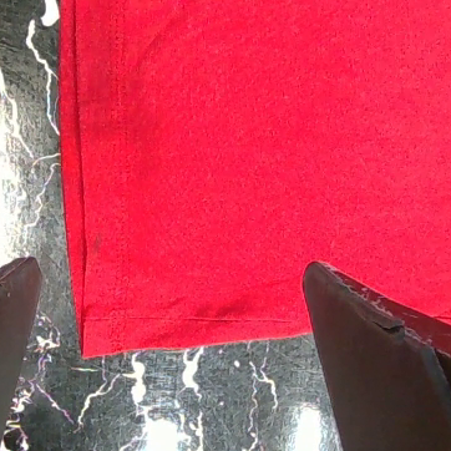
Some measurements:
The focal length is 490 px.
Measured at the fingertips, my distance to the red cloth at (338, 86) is 7.0 inches.
